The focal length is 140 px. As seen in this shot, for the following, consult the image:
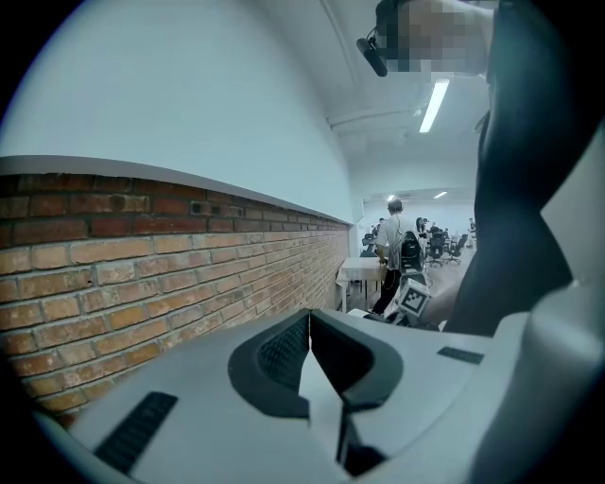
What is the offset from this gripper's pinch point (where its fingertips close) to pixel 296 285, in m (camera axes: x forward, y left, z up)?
(0.891, 0.067, -0.263)

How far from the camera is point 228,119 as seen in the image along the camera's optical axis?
0.358 m

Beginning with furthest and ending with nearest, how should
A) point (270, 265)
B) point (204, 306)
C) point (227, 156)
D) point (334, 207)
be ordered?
1. point (334, 207)
2. point (270, 265)
3. point (204, 306)
4. point (227, 156)

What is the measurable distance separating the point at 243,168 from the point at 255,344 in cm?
51.6

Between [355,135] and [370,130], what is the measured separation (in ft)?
0.933

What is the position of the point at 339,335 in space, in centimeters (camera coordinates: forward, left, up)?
(7.4, -2.1, -5.5)

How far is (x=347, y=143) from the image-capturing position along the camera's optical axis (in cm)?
252.6

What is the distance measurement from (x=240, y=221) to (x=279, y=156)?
14.34 inches

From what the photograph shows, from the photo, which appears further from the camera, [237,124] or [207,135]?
[237,124]

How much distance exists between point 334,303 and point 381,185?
105.49 inches

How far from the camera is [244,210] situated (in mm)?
614

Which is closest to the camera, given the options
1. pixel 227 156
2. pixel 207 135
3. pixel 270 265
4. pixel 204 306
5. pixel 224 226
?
pixel 207 135

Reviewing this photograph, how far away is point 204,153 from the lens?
0.308 m

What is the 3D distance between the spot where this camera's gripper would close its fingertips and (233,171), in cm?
46.5

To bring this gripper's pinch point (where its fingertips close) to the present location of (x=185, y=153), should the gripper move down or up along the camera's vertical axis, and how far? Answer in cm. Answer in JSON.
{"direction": "up", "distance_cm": 27.2}

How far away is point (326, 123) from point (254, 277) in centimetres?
202.2

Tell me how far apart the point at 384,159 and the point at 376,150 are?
0.277 m

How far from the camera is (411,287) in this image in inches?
12.41

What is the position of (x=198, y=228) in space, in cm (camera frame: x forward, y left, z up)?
(42.5, 36.2, 4.4)

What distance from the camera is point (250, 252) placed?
0.642 meters

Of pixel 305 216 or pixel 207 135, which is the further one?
pixel 305 216

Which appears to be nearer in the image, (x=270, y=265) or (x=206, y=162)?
(x=206, y=162)

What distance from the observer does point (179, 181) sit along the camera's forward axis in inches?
12.16

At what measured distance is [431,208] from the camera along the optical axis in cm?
356.3

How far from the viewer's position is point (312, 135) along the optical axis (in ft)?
3.439

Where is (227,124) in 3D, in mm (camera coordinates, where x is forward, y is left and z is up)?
(358, 254, 385)

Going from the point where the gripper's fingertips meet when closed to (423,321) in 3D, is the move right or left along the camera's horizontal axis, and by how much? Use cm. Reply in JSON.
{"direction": "right", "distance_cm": 31.6}
